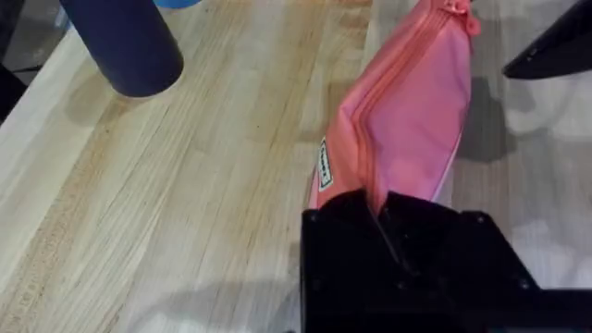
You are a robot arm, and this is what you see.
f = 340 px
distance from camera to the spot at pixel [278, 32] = 35.8 cm.
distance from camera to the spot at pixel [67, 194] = 28.1 cm.
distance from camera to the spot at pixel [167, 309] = 24.2 cm.
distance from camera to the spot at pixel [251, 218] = 27.0 cm.
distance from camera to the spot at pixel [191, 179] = 28.5 cm.
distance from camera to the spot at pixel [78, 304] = 24.4 cm.
